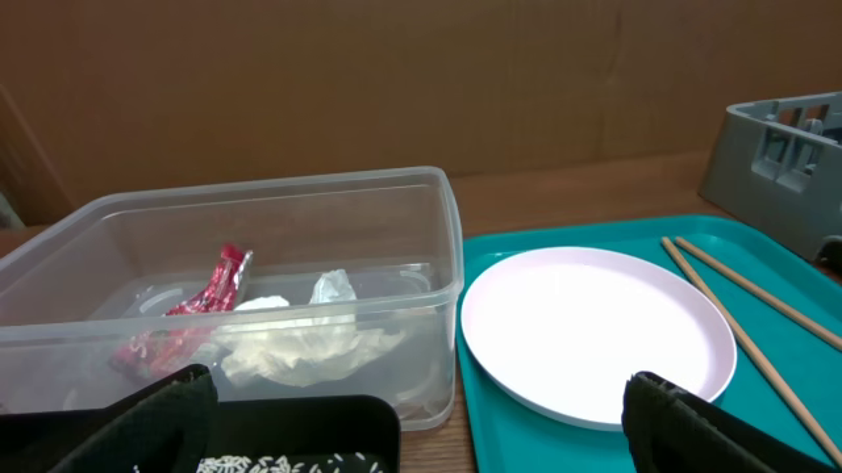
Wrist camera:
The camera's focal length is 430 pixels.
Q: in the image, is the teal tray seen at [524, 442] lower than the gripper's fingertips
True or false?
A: True.
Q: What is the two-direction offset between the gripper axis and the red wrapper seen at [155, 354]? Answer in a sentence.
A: To center the red wrapper seen at [155, 354] on the tool axis, the gripper moves 15 centimetres to the left and 9 centimetres down.
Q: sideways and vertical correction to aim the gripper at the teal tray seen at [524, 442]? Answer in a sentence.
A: For the TCP to aim directly at the teal tray seen at [524, 442], the required in-plane correction is 6 centimetres to the right and 15 centimetres down.
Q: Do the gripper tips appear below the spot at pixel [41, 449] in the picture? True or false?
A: False.
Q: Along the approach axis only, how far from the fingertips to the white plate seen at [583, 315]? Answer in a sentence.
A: The forward distance from the fingertips along the gripper's axis to the white plate seen at [583, 315] is 21 centimetres.
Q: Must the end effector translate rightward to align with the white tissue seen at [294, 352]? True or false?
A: false
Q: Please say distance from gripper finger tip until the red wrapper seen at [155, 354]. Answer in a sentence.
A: The Euclidean distance from the gripper fingertips to the red wrapper seen at [155, 354] is 21 centimetres.
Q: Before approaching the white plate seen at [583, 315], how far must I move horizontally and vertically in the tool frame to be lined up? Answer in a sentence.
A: The alignment correction needed for the white plate seen at [583, 315] in the tool frame is 13 centimetres to the right and 13 centimetres down.
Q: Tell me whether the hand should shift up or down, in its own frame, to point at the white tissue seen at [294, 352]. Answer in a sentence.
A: In the end effector's frame, pointing straight at the white tissue seen at [294, 352] requires the gripper to move down.
